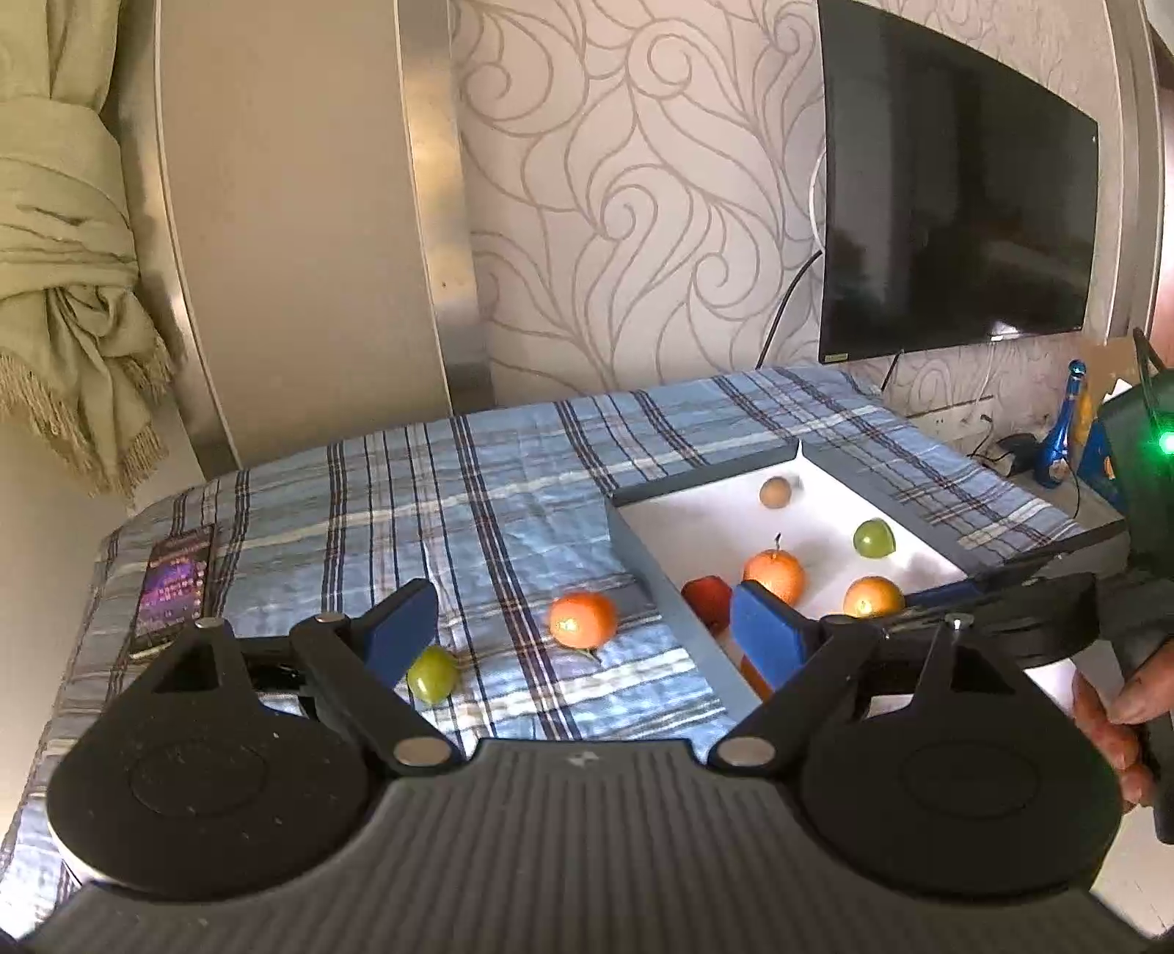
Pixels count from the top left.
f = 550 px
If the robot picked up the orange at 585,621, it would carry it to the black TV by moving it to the right in the frame.
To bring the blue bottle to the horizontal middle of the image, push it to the left.
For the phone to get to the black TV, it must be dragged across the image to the right.
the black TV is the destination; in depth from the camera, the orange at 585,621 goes farther
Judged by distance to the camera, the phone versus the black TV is closer.
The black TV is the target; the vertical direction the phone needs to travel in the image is up.
